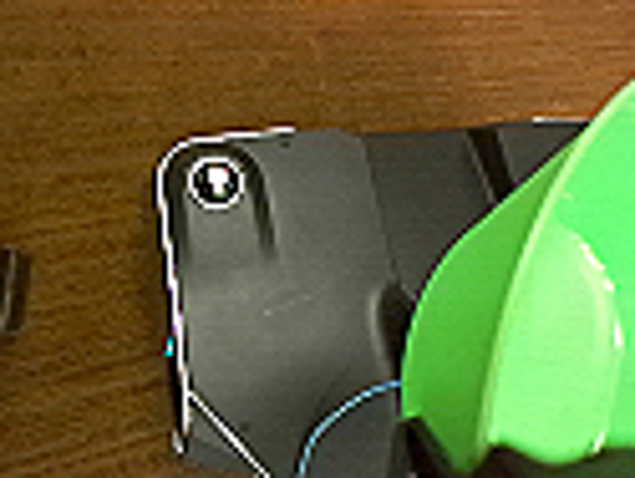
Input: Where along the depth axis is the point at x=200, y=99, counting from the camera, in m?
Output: 0.683 m
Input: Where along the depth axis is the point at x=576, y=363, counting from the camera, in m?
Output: 0.170 m
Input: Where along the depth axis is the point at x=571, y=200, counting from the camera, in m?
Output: 0.161 m
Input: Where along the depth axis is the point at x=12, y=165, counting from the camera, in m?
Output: 0.634 m
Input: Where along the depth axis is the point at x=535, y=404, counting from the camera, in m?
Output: 0.165 m
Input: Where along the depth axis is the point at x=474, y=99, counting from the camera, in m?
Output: 0.750 m
